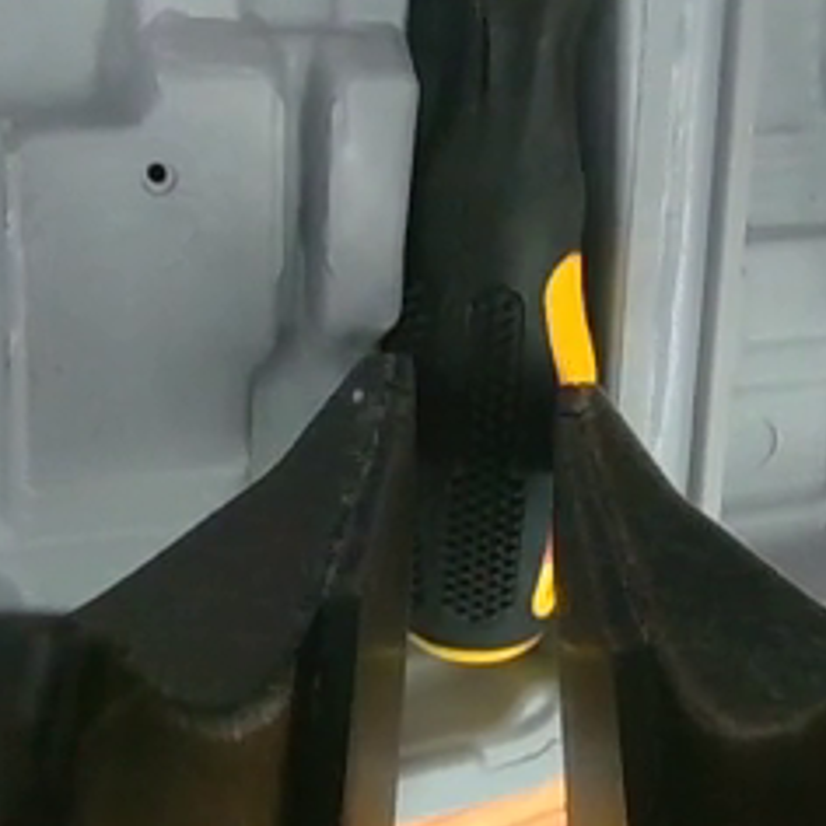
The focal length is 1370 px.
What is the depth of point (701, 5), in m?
0.159
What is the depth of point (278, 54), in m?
0.147
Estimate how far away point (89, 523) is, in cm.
14.2
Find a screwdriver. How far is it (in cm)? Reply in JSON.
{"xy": [495, 330], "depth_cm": 14.5}
